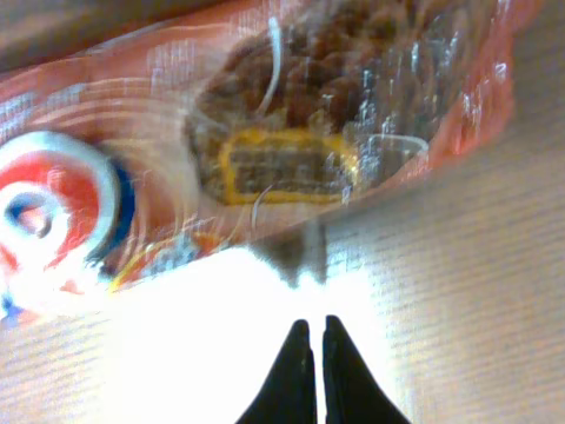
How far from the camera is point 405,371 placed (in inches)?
4.86

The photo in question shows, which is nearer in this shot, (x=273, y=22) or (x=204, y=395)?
(x=273, y=22)

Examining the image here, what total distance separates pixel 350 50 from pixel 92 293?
0.258ft

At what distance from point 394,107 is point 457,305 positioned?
0.065m

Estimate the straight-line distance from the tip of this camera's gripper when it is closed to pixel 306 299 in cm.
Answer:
1.6

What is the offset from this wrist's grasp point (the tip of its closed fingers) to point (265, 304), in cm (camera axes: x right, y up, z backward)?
(-1.1, 0.9, -1.2)

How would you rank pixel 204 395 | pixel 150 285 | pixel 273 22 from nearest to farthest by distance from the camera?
pixel 273 22 < pixel 150 285 < pixel 204 395

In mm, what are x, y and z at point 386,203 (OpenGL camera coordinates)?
(26, 2, -93)

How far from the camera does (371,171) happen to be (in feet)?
0.281

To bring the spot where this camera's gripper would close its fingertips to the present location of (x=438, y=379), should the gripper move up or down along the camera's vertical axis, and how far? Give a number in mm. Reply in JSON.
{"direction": "down", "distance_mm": 23}

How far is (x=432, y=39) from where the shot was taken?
0.246 feet

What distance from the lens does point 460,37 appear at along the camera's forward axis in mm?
75

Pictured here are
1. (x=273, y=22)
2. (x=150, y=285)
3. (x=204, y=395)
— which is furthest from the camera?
(x=204, y=395)

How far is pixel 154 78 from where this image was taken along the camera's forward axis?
2.99 inches

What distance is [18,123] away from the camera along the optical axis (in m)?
0.078

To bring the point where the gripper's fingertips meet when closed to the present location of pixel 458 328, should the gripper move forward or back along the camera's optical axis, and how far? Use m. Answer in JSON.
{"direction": "forward", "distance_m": 0.021}

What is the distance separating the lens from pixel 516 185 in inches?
3.63

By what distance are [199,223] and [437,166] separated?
57 millimetres

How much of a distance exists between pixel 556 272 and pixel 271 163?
0.091 meters

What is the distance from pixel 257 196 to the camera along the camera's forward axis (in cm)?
8.5

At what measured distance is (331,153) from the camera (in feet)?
0.271

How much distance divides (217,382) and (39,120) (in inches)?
3.45

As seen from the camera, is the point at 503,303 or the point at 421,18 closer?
the point at 421,18

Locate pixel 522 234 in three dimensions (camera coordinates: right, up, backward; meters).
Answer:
(0.066, -0.006, -0.100)

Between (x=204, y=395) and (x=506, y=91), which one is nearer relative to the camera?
(x=506, y=91)

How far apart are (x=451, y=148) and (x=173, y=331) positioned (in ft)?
0.288

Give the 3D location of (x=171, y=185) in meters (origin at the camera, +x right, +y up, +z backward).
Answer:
(-0.024, 0.006, -0.084)
